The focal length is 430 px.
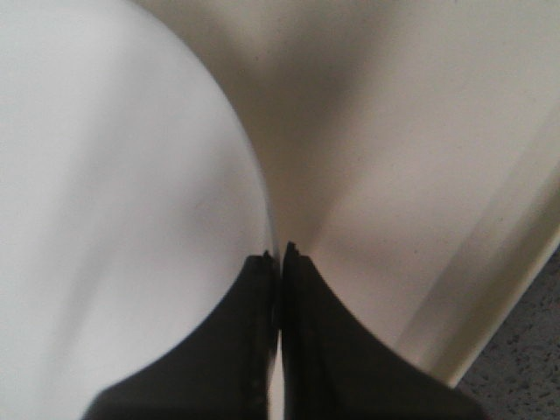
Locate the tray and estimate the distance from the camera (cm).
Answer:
[394,157], 14.2 cm

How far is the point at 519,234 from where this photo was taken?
13.8 centimetres

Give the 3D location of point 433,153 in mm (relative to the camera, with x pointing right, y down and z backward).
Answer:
(50, -12, -140)

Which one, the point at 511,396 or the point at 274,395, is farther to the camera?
the point at 274,395

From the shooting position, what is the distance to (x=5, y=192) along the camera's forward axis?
0.171 m

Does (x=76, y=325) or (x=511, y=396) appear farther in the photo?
(x=76, y=325)

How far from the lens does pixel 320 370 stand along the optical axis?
0.229ft

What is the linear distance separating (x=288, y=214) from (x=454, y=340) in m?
0.070

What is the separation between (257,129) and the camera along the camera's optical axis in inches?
5.88

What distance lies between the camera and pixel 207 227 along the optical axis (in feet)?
0.511

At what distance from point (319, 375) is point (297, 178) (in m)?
0.086

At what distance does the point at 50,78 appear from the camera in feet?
0.525

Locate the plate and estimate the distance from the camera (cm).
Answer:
(114, 175), 16.2 cm

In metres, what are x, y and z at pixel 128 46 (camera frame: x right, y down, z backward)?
(-0.054, -0.051, -0.153)

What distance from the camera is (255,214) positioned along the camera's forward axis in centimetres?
15.1

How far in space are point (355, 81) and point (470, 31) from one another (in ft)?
0.122

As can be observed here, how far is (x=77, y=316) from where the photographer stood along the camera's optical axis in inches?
6.78

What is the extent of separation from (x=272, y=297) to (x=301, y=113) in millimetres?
66

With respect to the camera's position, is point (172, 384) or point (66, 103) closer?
point (172, 384)
